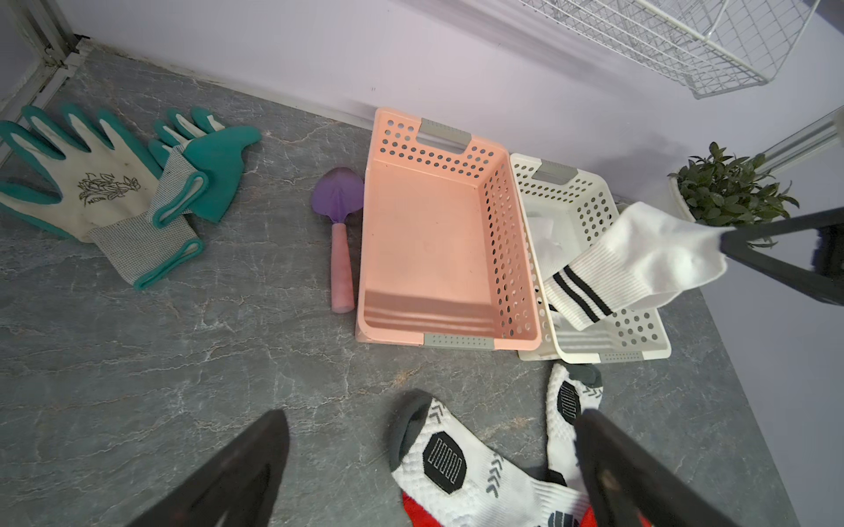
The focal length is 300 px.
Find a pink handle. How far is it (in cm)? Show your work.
Position in the image: (341, 264)
Opposite edges: (341, 223), (343, 312)
Apparent size = √((343 − 341)² + (312 − 223)²) = 89 px
Real size ≈ 10.4 cm
Depth = focal length × real size ÷ apparent size = 300 × 10.4 ÷ 89 = 35.1 cm
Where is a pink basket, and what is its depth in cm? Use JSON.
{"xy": [446, 290], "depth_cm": 41.4}
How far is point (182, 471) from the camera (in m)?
0.26
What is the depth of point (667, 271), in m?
0.25
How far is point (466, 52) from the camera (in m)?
0.44
